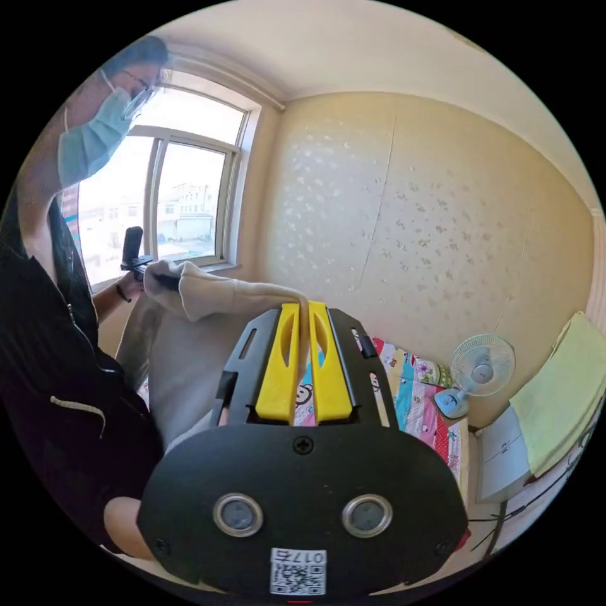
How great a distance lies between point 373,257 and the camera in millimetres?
1203

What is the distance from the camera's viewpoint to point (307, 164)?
1.237m

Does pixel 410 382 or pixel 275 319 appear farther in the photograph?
pixel 410 382

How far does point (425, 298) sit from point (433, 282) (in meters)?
0.129

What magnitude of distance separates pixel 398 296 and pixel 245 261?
146.5cm

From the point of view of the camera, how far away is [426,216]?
2.986ft

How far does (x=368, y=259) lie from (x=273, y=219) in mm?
1002

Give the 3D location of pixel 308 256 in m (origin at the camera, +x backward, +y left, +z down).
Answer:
(-1.507, -0.046, -0.462)

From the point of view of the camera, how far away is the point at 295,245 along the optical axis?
1551 mm

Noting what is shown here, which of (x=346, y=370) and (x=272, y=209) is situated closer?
(x=346, y=370)

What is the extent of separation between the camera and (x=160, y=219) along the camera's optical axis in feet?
3.404

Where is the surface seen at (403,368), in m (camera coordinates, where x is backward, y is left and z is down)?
(-1.050, -0.681, 0.398)

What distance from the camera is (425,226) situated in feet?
3.075

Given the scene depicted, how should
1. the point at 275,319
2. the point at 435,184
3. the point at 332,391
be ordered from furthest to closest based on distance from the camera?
the point at 435,184
the point at 275,319
the point at 332,391

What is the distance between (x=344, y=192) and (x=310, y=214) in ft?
1.133

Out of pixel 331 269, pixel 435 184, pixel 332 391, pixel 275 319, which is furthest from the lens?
pixel 331 269

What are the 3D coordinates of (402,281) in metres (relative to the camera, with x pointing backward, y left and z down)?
(-1.130, -0.702, -0.199)

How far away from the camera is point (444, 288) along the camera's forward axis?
968 millimetres

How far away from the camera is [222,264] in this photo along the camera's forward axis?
5.362ft

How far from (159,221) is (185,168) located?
19.98 inches

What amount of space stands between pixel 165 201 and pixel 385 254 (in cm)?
176.4

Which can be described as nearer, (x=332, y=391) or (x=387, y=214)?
(x=332, y=391)

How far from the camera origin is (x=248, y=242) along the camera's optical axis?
1683 millimetres
